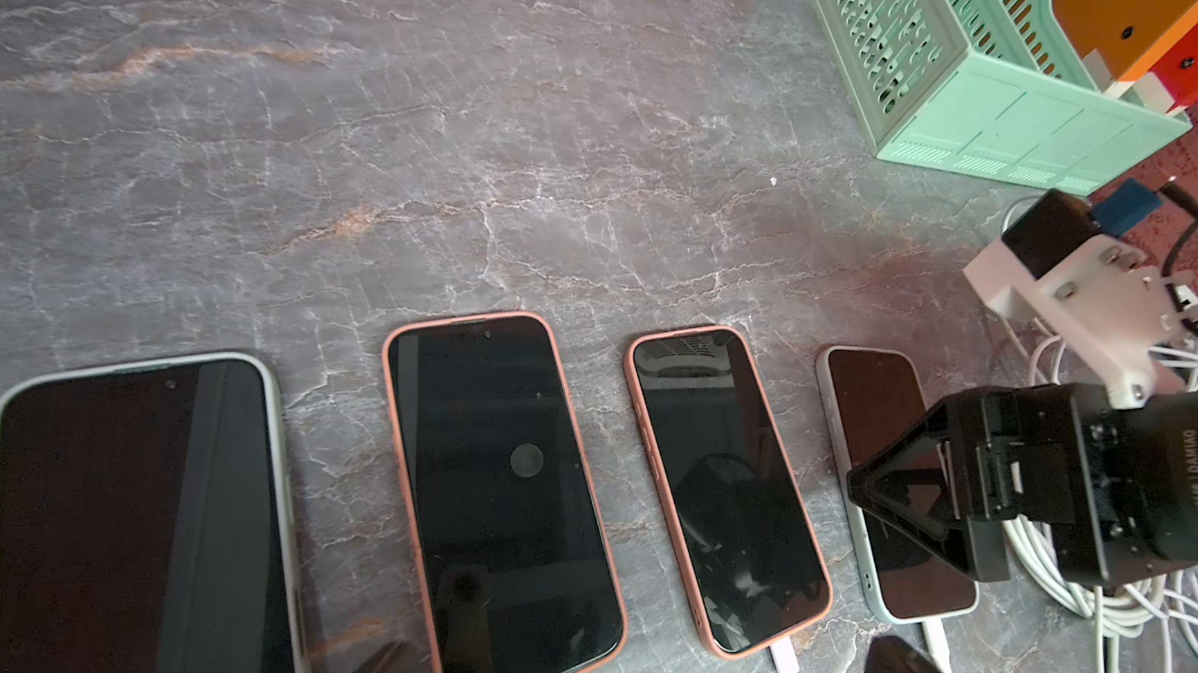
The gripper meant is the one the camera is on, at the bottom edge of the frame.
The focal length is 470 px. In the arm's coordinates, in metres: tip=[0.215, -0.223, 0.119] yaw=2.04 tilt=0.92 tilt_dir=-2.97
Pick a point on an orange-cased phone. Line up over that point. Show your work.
Orange-cased phone: at (664, 335)
Where the gripper would land: (548, 634)
Gap right in the picture ~ 0.050 m
Gap up in the picture ~ 0.135 m
Picture right, in the arm's axes = (cos(yaw), sin(yaw)) = (cos(2.04), sin(2.04)) = (-0.452, 0.892)
Picture up, in the arm's axes = (-sin(yaw), cos(yaw)) = (-0.892, -0.452)
Move = gap right * picture right + gap up * picture up = 0.050 * (-0.452, 0.892) + 0.135 * (-0.892, -0.452) = (-0.143, -0.016) m
Target = tip + move = (0.215, -0.223) + (-0.143, -0.016) = (0.072, -0.239) m
Distance to move = sqrt((-0.143)**2 + (-0.016)**2) = 0.144 m
Lined up already (within 0.02 m)? 0.144 >= 0.02, so no
